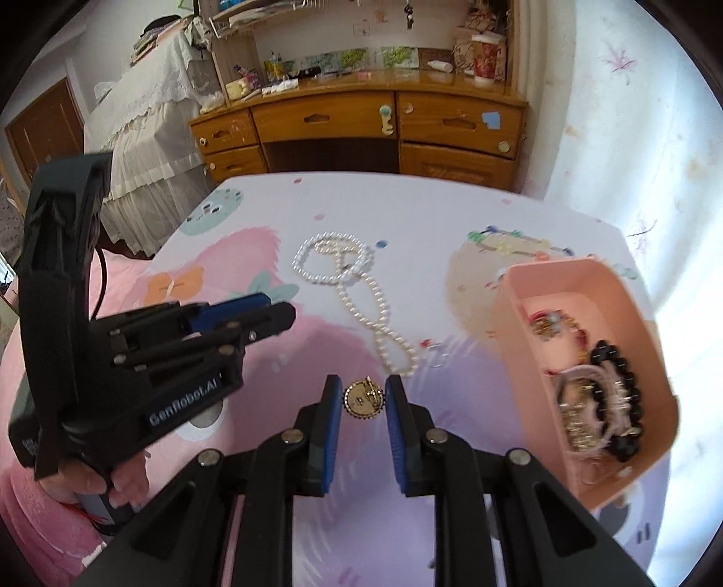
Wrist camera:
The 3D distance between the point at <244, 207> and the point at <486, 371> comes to 36 cm.
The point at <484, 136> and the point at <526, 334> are 67 cm apart.
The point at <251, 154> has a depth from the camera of 85 cm.
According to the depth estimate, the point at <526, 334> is 15 cm from the camera.
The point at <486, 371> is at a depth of 19 cm.
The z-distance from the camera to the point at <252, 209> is 34 cm.
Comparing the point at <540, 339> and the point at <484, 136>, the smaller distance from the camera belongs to the point at <540, 339>.
